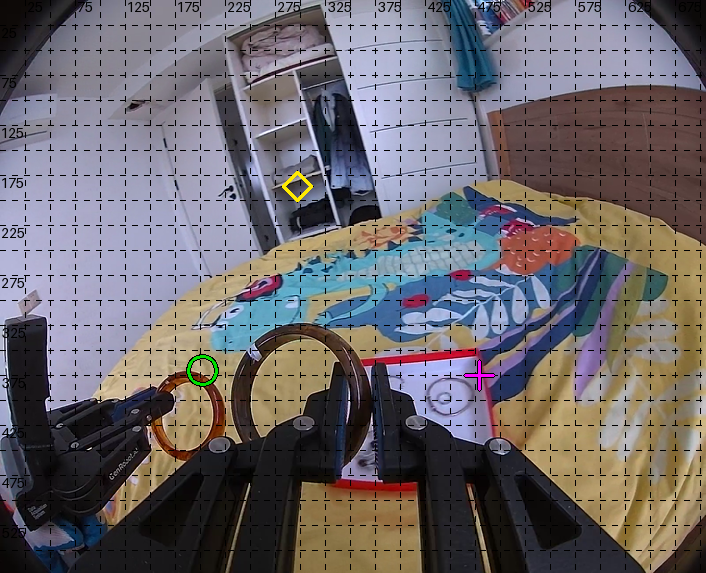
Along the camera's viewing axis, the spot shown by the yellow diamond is 75.9 inches out.
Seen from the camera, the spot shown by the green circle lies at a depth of 22.7 inches.
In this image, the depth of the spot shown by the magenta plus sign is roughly 14.1 inches.
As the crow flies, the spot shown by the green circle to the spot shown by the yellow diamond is 67.6 inches.
